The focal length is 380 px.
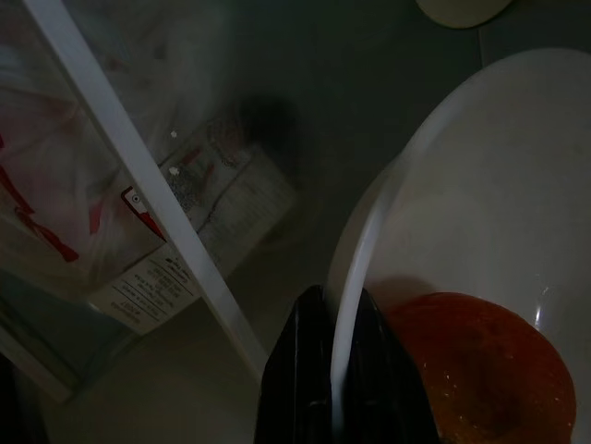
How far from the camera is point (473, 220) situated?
0.15 meters

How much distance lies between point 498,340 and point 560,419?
0.03 m

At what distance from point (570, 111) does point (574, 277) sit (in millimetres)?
83

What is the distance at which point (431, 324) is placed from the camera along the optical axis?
126mm

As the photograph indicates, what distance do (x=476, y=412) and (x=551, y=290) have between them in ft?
0.27

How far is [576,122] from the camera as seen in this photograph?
12.3cm

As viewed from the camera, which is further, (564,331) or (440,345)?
(564,331)

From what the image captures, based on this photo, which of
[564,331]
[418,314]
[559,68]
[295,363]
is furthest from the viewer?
[564,331]

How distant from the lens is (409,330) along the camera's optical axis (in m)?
0.13

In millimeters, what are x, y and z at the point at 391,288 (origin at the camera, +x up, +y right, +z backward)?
(-24, 34, -133)

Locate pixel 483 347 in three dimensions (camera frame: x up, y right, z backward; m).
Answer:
(-0.041, 0.060, -0.120)

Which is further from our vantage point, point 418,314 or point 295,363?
point 418,314

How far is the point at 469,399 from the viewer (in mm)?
116

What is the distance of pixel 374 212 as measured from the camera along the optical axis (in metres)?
0.08

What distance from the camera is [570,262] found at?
0.16m

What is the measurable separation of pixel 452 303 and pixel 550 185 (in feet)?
0.21

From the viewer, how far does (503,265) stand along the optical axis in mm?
160

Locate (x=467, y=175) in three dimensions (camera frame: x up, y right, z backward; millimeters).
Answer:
(16, 62, -135)

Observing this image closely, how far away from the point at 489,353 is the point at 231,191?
20.3 centimetres

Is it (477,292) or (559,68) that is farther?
(477,292)

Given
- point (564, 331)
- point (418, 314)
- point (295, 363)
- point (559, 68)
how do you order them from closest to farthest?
point (295, 363), point (559, 68), point (418, 314), point (564, 331)

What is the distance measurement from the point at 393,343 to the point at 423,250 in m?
0.07

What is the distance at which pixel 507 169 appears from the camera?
13.7 cm
